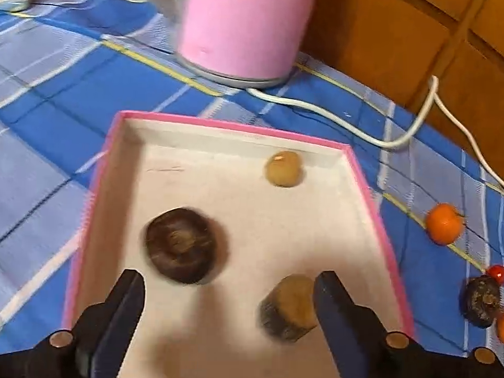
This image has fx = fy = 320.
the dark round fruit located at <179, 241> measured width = 3.8 cm.
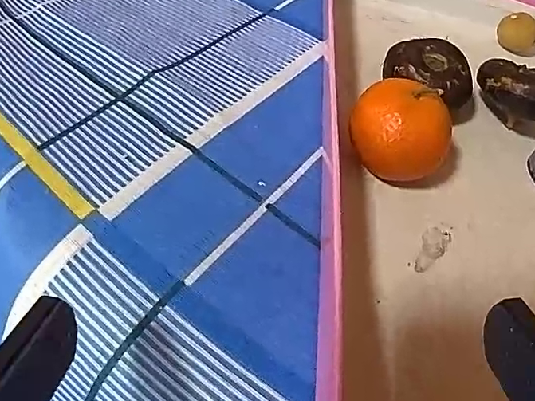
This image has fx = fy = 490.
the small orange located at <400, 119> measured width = 3.8 cm.
